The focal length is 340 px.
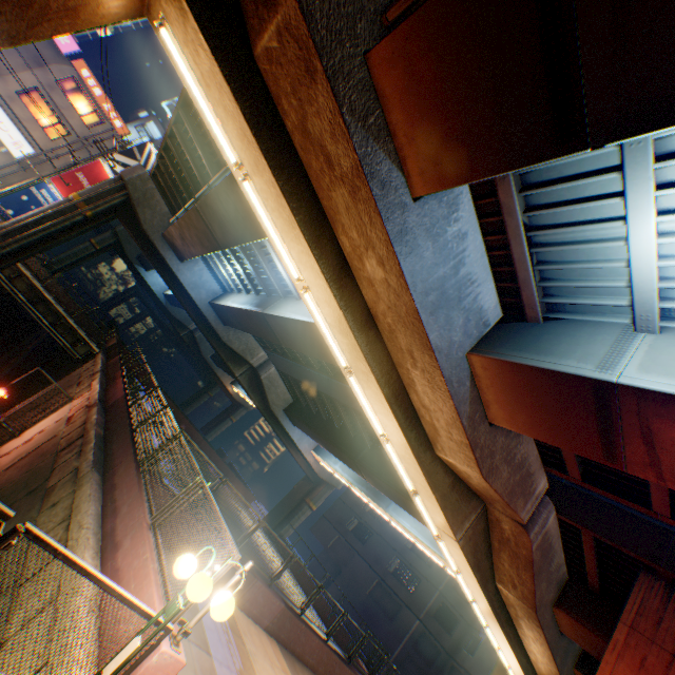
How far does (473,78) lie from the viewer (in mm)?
4020

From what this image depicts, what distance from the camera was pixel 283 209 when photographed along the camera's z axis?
6168mm

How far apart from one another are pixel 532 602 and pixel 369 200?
1346 centimetres

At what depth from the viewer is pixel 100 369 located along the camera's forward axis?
1861 cm

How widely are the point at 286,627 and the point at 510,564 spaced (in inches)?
323

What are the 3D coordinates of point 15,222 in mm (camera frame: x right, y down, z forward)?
(-18393, -6592, 19266)

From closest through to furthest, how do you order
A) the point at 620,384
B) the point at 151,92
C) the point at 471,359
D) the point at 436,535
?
the point at 620,384 < the point at 471,359 < the point at 436,535 < the point at 151,92

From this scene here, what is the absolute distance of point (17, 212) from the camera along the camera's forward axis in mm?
28531

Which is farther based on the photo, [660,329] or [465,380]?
[465,380]

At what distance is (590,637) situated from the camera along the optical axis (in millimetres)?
11070

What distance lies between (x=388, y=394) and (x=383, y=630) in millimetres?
34895

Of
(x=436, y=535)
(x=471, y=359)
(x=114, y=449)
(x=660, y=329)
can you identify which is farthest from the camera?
(x=436, y=535)

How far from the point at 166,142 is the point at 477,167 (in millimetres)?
17442

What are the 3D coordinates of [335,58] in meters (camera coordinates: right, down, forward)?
(-0.02, -3.76, 4.54)

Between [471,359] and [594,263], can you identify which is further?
[471,359]

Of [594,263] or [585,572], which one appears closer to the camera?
[594,263]

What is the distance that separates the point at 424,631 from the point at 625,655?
29.8 meters

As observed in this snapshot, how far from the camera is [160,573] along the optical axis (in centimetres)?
539

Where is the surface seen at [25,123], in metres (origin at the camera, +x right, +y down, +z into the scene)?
(-24.98, -17.12, 27.05)

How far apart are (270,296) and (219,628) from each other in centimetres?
1366

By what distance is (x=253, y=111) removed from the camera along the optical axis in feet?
17.8

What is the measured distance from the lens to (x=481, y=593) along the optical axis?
1202 cm

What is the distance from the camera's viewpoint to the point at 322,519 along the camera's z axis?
4403 centimetres
